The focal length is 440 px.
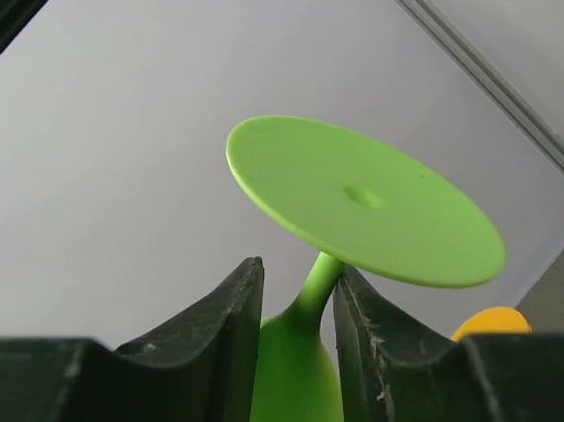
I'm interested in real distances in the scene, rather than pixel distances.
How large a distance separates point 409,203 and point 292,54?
67.4cm

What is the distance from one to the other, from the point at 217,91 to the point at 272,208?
671 millimetres

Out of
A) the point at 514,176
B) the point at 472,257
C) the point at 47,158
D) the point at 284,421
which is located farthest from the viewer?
the point at 514,176

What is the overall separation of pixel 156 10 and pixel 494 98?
23.89 inches

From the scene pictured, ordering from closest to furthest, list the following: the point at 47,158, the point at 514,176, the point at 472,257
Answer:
the point at 472,257 < the point at 47,158 < the point at 514,176

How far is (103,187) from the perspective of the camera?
734 mm

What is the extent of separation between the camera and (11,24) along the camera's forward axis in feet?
7.583

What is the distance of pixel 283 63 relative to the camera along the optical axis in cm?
74.1

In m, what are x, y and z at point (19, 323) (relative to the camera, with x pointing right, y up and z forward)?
(-0.442, -0.189, 0.745)

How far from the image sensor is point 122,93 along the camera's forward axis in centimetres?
72.3

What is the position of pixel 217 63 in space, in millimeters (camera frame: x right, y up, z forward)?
(-107, 246, 731)

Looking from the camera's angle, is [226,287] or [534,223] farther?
[534,223]

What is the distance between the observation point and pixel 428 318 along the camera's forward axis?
31.69 inches

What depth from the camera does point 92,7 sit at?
2.321ft

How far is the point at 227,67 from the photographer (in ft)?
2.407

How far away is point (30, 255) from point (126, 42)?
0.386 m

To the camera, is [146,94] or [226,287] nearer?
[226,287]

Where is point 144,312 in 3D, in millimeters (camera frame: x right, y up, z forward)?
(-237, -175, 758)

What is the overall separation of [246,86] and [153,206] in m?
0.255

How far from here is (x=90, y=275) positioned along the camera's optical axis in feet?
2.447

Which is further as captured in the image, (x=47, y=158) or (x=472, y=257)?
(x=47, y=158)

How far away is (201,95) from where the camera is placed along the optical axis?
0.734 meters

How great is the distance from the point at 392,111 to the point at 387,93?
32 mm
